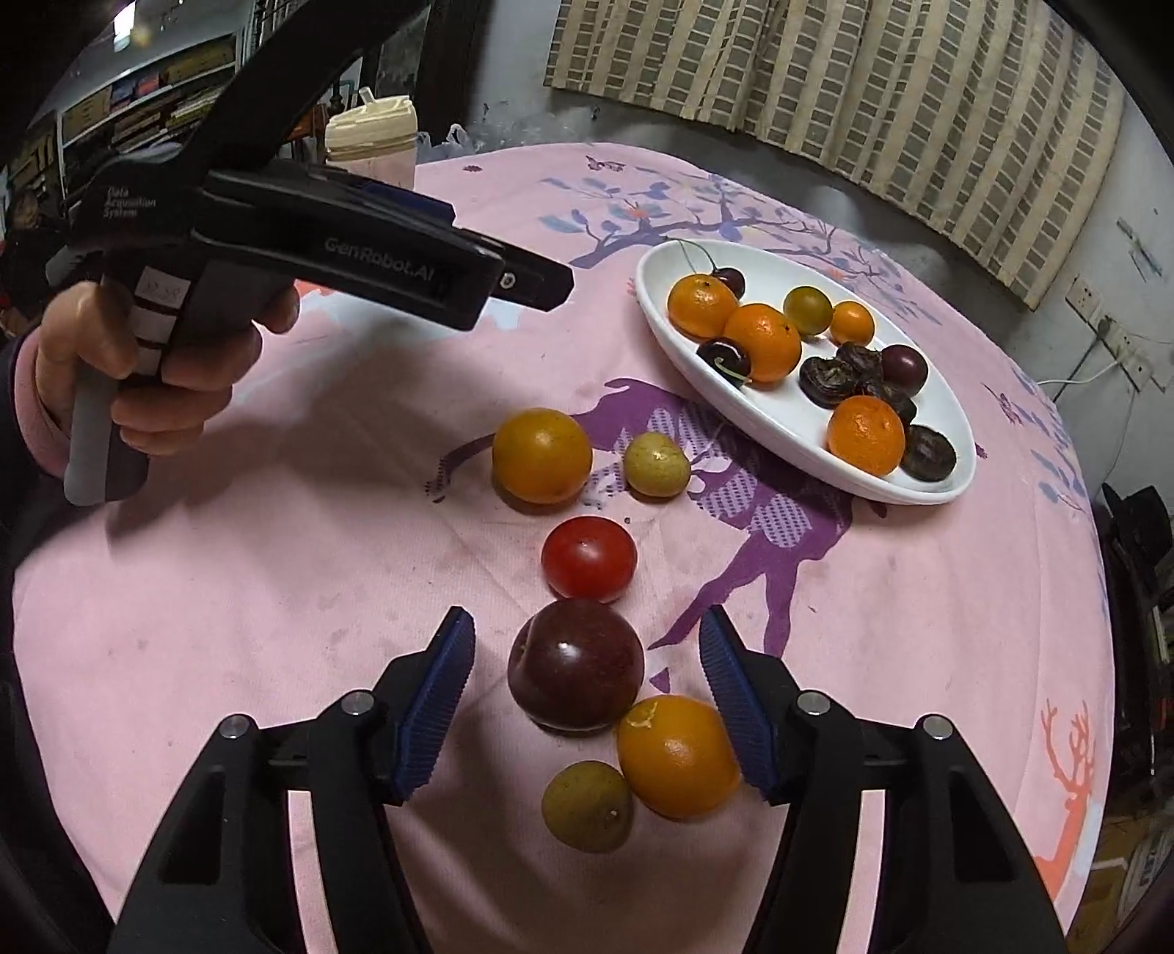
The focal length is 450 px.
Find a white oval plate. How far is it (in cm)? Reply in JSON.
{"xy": [778, 426], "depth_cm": 17.4}
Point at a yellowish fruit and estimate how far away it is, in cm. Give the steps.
Location: (657, 464)
Edge pixels: (634, 437), (674, 497)
Size in pixels = sqrt((674 - 634)**2 + (497 - 437)**2) = 72 px
Actual size ~ 2.8 cm
Depth = focal length * actual size / size in pixels = 450 * 2.8 / 72 = 17.5 cm
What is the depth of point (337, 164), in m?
0.243
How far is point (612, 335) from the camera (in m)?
0.248
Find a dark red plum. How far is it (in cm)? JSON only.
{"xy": [577, 668], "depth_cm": 10.8}
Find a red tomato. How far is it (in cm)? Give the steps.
Location: (589, 558)
Edge pixels: (541, 550), (636, 565)
Size in pixels = sqrt((636 - 541)**2 + (565 - 550)**2) = 96 px
Actual size ~ 3.1 cm
Depth = focal length * actual size / size in pixels = 450 * 3.1 / 96 = 14.5 cm
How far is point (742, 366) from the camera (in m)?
0.206
